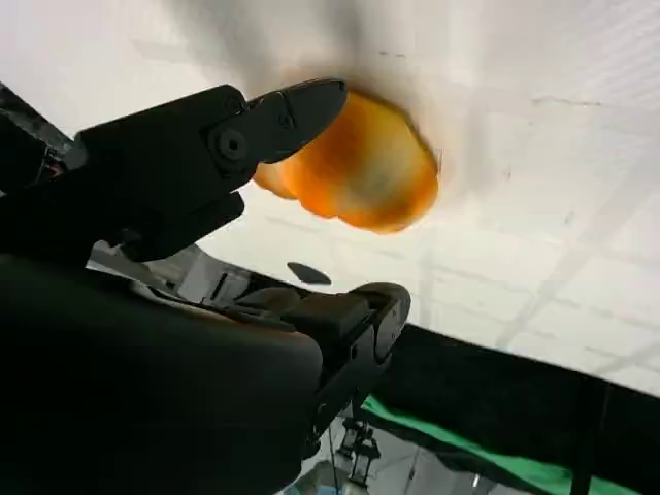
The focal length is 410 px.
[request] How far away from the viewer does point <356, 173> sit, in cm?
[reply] Around 16.4 centimeters
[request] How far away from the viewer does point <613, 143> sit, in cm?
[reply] Around 15.1 centimeters
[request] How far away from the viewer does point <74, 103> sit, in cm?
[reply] Around 29.3 centimeters
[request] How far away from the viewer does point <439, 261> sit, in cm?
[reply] Around 30.1 centimeters
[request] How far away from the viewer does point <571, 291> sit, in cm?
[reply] Around 26.8 centimeters
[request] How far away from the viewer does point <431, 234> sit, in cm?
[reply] Around 26.8 centimeters
